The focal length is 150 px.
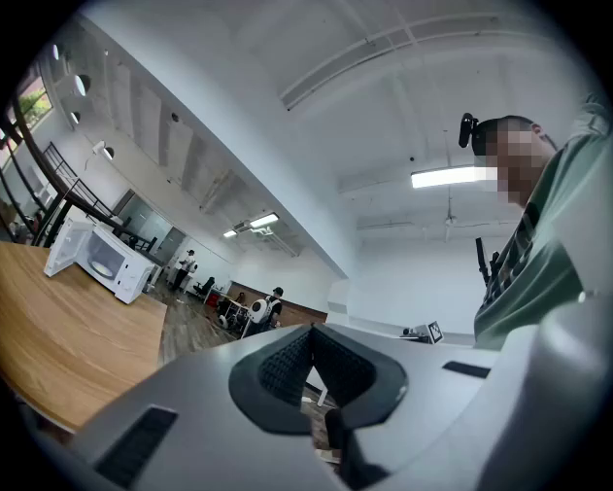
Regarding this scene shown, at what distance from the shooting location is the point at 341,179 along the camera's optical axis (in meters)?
2.489

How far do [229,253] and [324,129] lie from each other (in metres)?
6.237

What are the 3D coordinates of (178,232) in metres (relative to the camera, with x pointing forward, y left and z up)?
(5.218, 5.549, 0.596)

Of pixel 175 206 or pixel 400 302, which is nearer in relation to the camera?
pixel 400 302

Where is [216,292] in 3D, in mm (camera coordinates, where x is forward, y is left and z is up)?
(5405, 3763, -1915)

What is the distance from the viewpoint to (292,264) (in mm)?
4360

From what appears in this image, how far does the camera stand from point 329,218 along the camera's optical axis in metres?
2.304

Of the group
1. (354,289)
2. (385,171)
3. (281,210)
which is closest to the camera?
(281,210)

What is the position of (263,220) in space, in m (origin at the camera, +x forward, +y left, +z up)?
(3.464, 1.031, 0.614)

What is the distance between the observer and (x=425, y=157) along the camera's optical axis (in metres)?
1.538

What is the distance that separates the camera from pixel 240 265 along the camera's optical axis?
20.701ft

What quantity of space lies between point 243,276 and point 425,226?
19.815ft

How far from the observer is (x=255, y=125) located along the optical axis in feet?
4.477

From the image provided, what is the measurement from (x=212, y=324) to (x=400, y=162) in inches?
207.71

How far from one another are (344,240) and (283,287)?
93.94 inches

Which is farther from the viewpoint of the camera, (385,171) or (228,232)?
(228,232)

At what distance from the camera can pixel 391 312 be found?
6.779 feet

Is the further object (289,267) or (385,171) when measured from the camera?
(289,267)

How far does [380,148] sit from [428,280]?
2.190 meters

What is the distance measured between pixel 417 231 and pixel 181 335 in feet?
14.754

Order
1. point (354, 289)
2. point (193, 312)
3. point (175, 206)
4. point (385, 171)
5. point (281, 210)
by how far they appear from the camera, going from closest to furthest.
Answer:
point (281, 210) < point (385, 171) < point (354, 289) < point (193, 312) < point (175, 206)

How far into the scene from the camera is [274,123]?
5.099 ft

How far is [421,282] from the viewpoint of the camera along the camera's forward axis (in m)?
2.024
